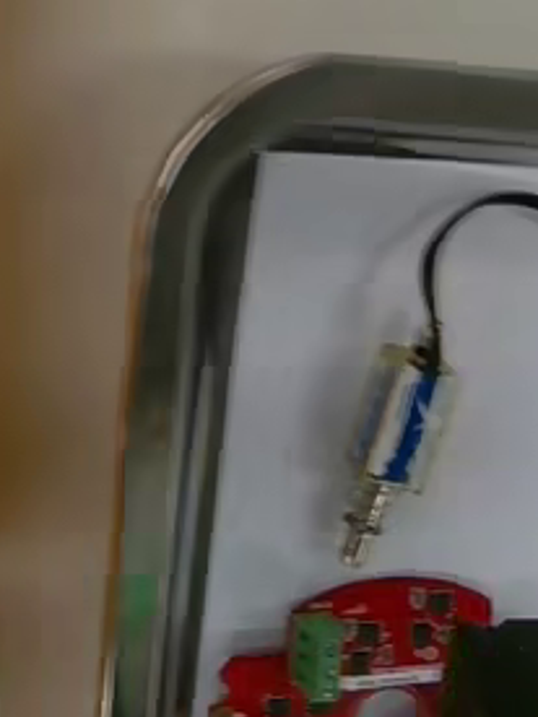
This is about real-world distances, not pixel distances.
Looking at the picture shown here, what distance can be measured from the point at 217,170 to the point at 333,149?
1.54 inches

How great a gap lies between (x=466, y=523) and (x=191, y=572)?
7.1cm

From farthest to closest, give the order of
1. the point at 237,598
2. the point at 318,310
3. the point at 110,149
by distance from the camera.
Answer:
the point at 237,598 > the point at 318,310 > the point at 110,149

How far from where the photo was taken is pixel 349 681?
26.8 centimetres

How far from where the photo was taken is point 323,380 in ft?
0.798

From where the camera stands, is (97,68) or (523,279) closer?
(97,68)

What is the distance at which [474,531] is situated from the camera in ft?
0.885

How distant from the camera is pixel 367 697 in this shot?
0.272 meters

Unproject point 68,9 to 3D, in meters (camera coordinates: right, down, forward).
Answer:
(-0.041, -0.071, 0.200)

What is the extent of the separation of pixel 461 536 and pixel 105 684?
96mm

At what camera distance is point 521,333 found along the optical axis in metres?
0.253

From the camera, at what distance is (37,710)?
258 mm

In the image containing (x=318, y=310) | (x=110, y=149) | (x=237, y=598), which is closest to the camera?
(x=110, y=149)

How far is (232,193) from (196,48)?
3.2 centimetres

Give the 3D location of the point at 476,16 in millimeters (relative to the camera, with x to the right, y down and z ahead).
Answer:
(47, -77, 223)

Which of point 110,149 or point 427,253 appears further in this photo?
point 427,253

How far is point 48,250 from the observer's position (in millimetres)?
218

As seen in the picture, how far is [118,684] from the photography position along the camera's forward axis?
0.225 m

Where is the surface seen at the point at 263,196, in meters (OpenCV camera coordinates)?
(-0.001, -0.036, 0.222)

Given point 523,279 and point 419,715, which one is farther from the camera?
point 419,715

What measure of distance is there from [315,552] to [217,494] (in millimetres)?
31

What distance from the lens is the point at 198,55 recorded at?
21.0 centimetres

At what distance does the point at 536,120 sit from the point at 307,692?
0.474ft
